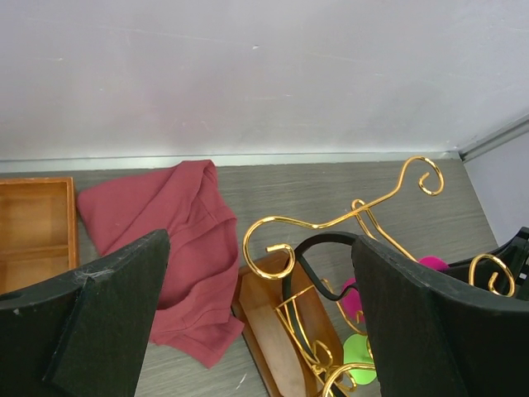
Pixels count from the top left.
| the red cloth near <177, 198> lateral offset from the fingertips | left 4.9 inches |
| end effector approach distance the red cloth near <177, 198> | 8.5 inches |
